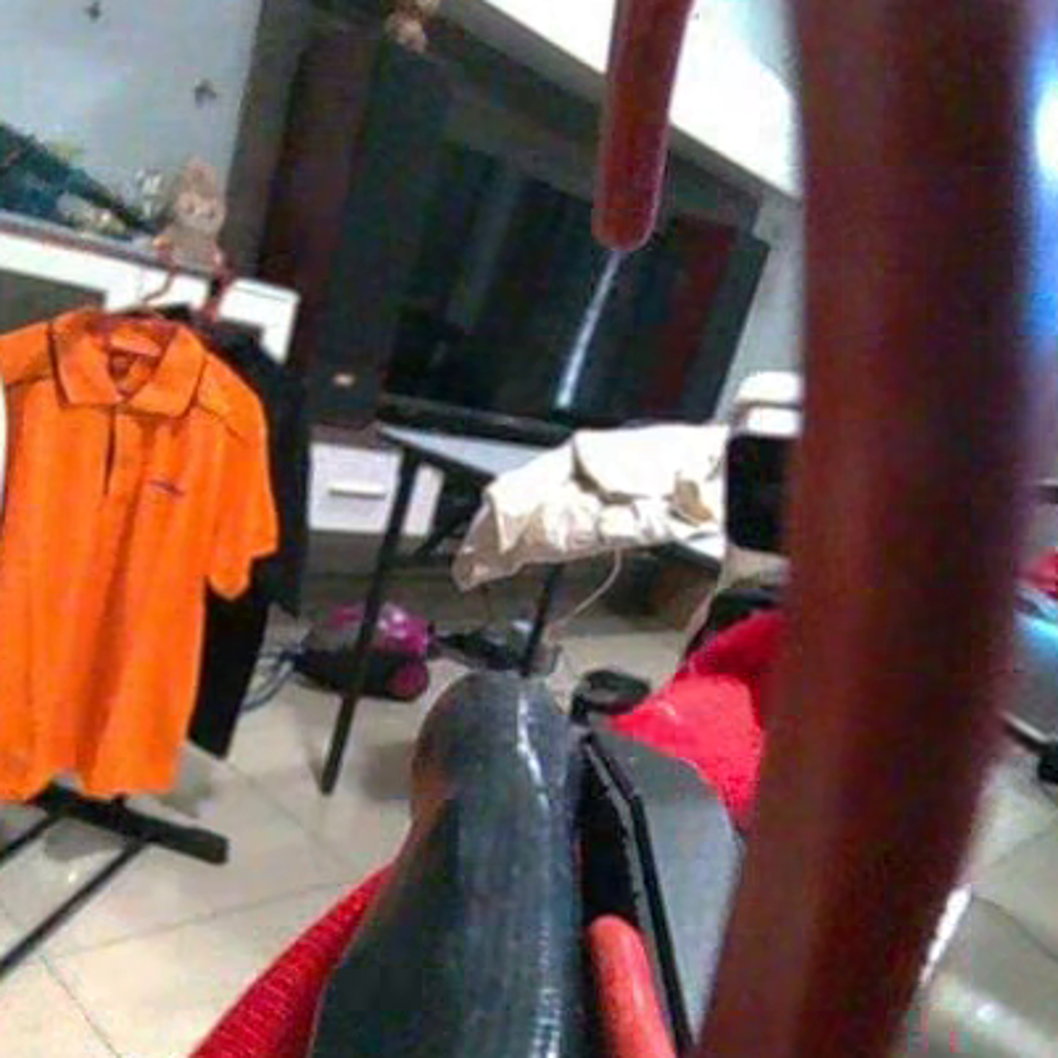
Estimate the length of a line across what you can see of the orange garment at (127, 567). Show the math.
True size ≈ 62.3 cm
Edges: (118, 792), (138, 317)
Size in pixels = √((138 - 118)² + (792 - 317)²) = 475 px
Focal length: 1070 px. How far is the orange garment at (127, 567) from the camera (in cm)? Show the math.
Distance = focal length × true size / size in pixels = 1070 × 62.3 / 475 = 140.3 cm
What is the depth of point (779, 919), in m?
0.05
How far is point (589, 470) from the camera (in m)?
1.49
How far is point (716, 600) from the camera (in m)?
0.31
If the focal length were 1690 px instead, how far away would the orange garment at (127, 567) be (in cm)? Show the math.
Distance = focal length × true size / size in pixels = 1690 × 62.3 / 475 = 221.7 cm
